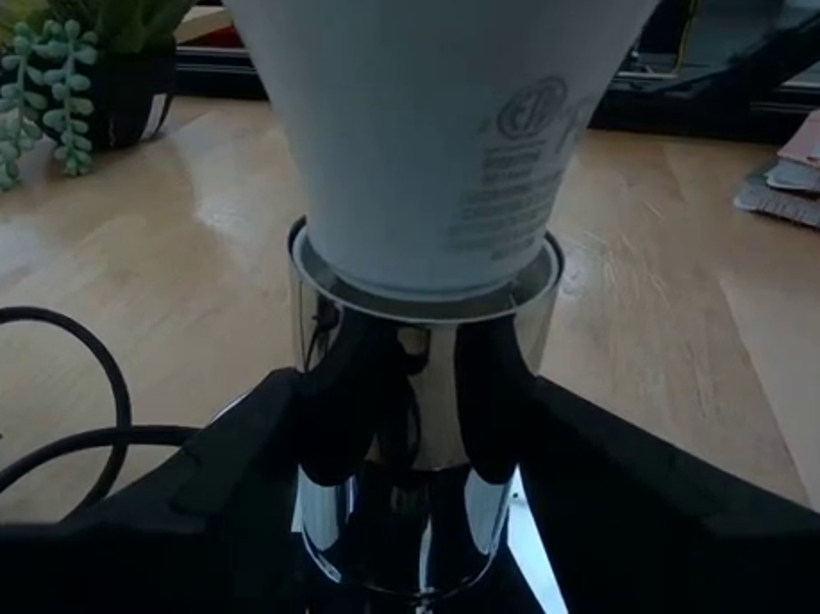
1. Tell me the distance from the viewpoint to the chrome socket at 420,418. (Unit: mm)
86 millimetres
